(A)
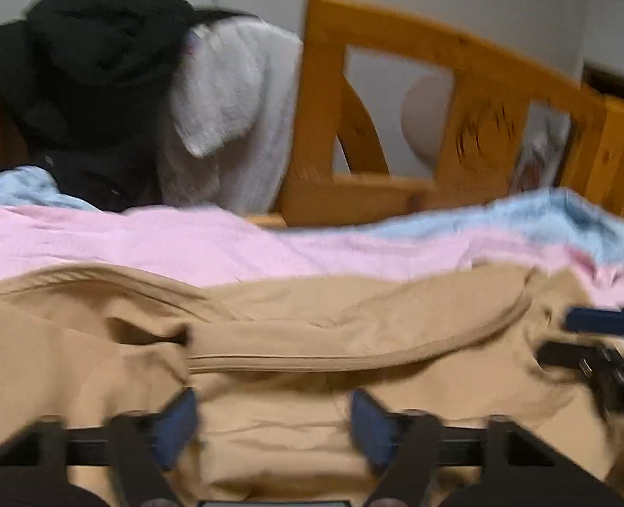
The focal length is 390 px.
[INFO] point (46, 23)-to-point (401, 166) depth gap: 182.2 cm
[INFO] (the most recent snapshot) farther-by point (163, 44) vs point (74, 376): 37.7 cm
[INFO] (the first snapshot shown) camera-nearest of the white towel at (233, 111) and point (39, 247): point (39, 247)
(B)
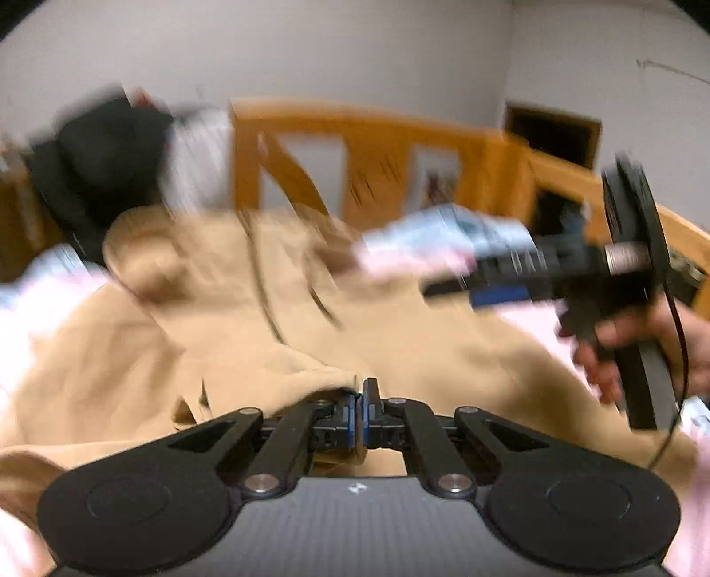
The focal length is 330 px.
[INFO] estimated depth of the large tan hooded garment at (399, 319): 39.2 cm
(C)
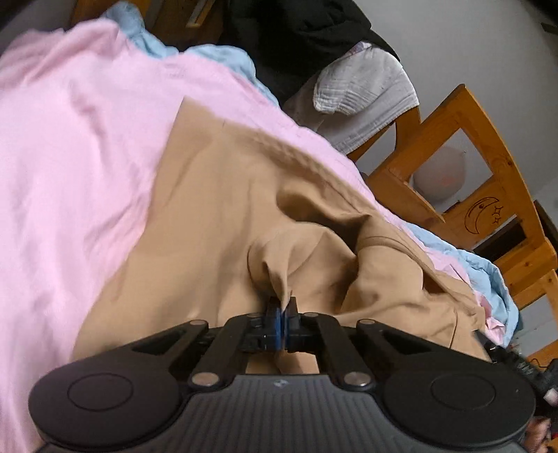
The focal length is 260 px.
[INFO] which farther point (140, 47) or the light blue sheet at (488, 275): the light blue sheet at (488, 275)
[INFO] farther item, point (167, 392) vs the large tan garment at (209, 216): the large tan garment at (209, 216)
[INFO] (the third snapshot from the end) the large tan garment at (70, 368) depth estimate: 16.9 cm
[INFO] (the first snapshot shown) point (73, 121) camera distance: 52.9 cm
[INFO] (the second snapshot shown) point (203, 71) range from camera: 138.4 cm
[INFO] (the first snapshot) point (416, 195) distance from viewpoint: 47.4 cm
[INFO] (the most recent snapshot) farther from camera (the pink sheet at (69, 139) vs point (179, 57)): point (179, 57)
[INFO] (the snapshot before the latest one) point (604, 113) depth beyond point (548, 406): 127.7 cm
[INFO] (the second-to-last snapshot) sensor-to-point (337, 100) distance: 181.6 cm
